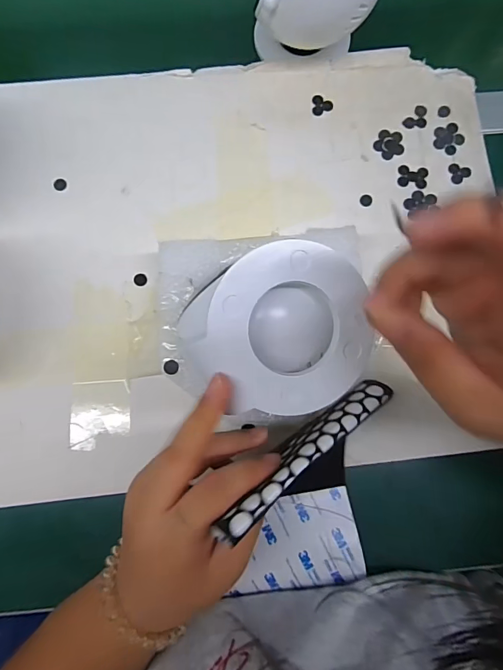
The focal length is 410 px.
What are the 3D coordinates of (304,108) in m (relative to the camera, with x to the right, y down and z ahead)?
(0.047, -0.198, 0.355)

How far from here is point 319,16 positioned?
0.30m

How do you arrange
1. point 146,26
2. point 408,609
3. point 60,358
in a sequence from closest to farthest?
point 408,609, point 60,358, point 146,26

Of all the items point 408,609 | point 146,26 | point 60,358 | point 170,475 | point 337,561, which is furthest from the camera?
point 146,26

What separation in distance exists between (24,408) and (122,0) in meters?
1.13

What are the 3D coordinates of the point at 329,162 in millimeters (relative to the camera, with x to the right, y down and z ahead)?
(67, -149, 349)

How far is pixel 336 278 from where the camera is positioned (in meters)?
0.20

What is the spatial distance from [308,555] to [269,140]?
1.079 feet

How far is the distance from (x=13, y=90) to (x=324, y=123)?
26.4 centimetres

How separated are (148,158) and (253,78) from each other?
115mm

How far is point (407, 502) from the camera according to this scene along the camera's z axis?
0.41 metres

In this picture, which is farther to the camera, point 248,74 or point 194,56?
point 194,56

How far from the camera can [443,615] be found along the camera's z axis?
0.24m

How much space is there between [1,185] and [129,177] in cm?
10.8

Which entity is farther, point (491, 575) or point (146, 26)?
point (146, 26)

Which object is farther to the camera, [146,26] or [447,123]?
[146,26]

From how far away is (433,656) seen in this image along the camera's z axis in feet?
0.72

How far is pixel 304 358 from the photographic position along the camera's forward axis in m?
0.21

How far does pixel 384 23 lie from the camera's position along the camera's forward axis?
1.12m

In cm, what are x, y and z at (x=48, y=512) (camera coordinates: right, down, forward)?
(-15.1, 13.2, 30.3)

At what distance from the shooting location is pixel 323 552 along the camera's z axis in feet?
0.93

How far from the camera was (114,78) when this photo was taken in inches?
13.56

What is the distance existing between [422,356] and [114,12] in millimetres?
1259
